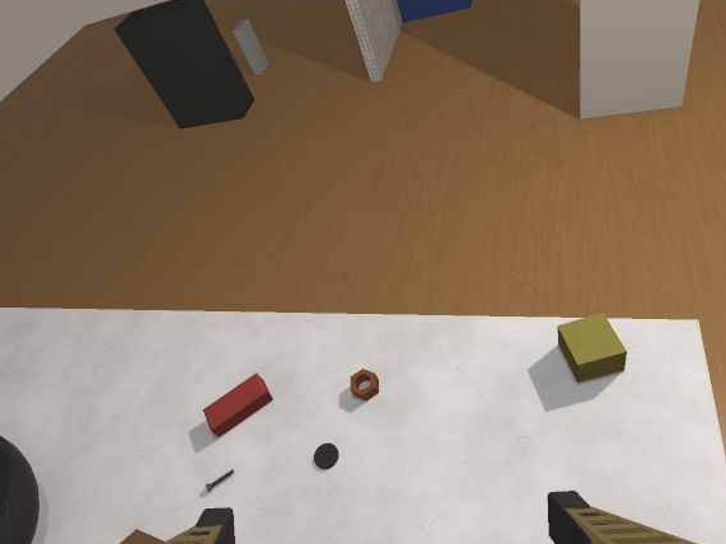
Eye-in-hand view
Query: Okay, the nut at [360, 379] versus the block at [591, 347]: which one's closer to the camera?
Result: The block is in front.
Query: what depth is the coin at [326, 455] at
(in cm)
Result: It's about 35.5cm away.
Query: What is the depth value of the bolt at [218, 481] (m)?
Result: Maybe 0.365m.
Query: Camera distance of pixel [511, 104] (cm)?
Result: Looks like 211.6cm.
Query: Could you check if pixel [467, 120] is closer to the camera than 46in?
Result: No
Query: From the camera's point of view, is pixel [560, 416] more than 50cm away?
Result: No
